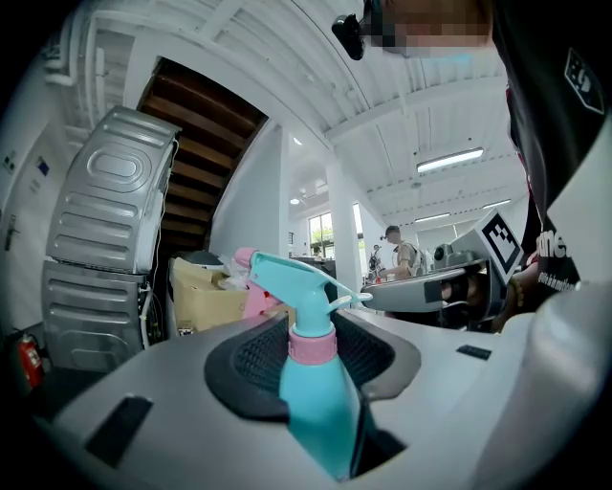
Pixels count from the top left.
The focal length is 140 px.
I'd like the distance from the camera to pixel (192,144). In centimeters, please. ~111.8 cm
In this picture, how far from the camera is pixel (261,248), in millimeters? ~1143 mm
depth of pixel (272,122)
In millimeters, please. ~1454 mm
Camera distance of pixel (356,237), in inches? ~68.1 in
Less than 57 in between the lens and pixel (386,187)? no
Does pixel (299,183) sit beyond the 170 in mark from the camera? no
